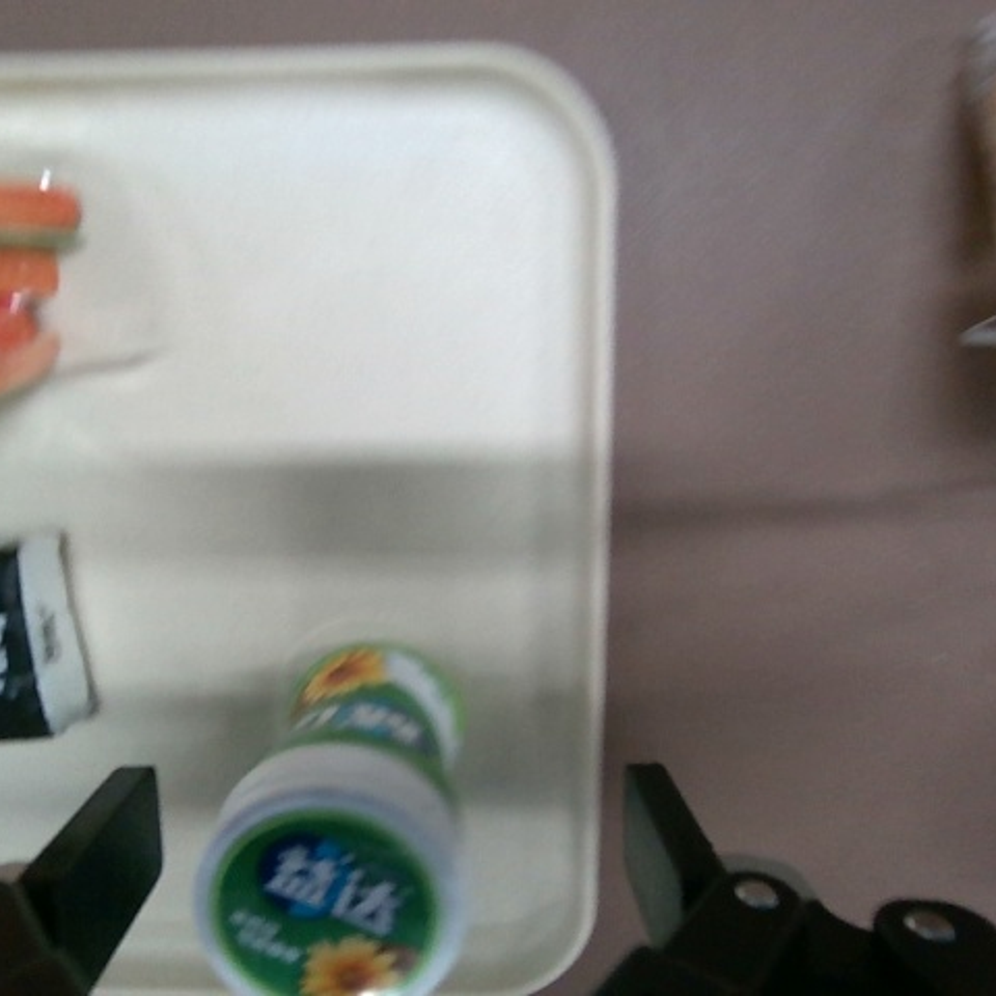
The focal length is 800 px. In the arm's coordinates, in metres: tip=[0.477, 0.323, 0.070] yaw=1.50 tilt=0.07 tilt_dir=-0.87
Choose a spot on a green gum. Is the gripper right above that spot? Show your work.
Green gum: at (339, 831)
Where the gripper would land: (399, 773)
Gap right in the picture ≈ -0.010 m
Gap up in the picture ≈ -0.005 m
Picture right, in the arm's axes = (cos(yaw), sin(yaw)) = (cos(1.50), sin(1.50)) = (0.071, 0.997)
Picture up, in the arm's axes = (-sin(yaw), cos(yaw)) = (-0.997, 0.071)
Move = gap right × picture right + gap up × picture up = -0.010 × (0.071, 0.997) + (-0.005) × (-0.997, 0.071) = (0.004, -0.010) m
Target = tip + move = (0.477, 0.323) + (0.004, -0.010) = (0.481, 0.313) m
Length of the move = √(0.004² + (-0.010)²) = 0.011 m
Lined up (within 0.02 m)? 0.011 < 0.02, so yes
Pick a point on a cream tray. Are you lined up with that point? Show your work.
Cream tray: at (399, 314)
Where the gripper would land: (399, 773)
Gap right in the picture ≈ -0.005 m
Gap up in the picture ≈ 0.091 m
Picture right, in the arm's axes = (cos(yaw), sin(yaw)) = (cos(1.50), sin(1.50)) = (0.071, 0.997)
Picture up, in the arm's axes = (-sin(yaw), cos(yaw)) = (-0.997, 0.071)
Move = gap right × picture right + gap up × picture up = -0.005 × (0.071, 0.997) + 0.091 × (-0.997, 0.071) = (-0.091, 0.001) m
Target = tip + move = (0.477, 0.323) + (-0.091, 0.001) = (0.386, 0.324) m
Length of the move = √((-0.091)² + 0.001²) = 0.091 m
Lined up (within 0.02 m)? 0.091 ≥ 0.02, so no
